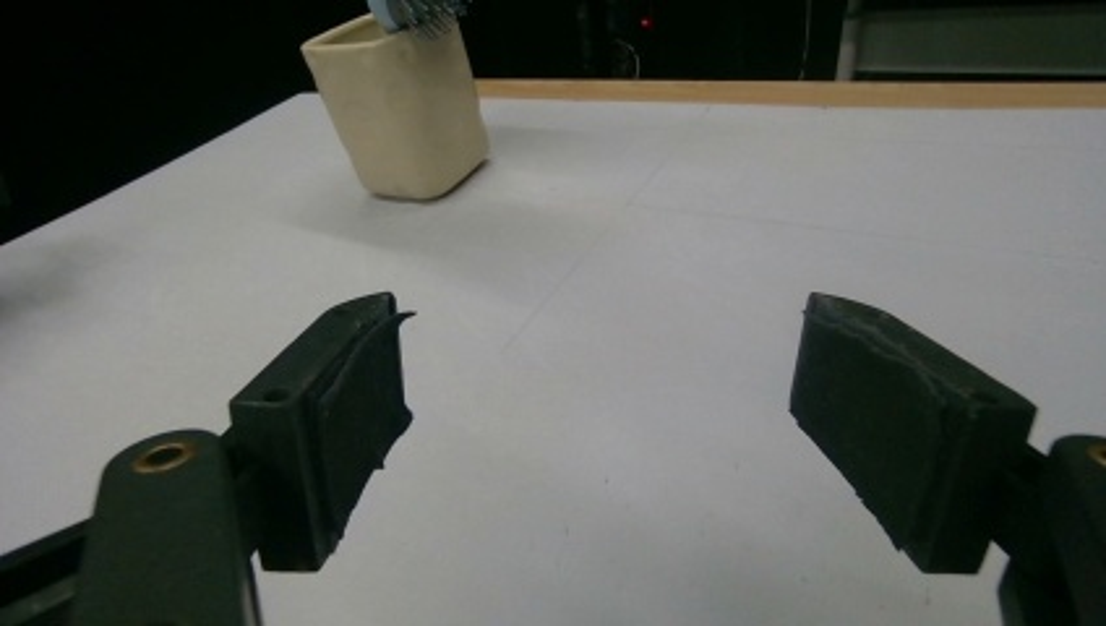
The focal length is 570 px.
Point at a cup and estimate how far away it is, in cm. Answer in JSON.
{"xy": [397, 108], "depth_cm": 34.6}
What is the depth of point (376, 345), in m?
0.086
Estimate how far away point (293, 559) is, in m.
0.072
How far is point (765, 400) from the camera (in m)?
0.214
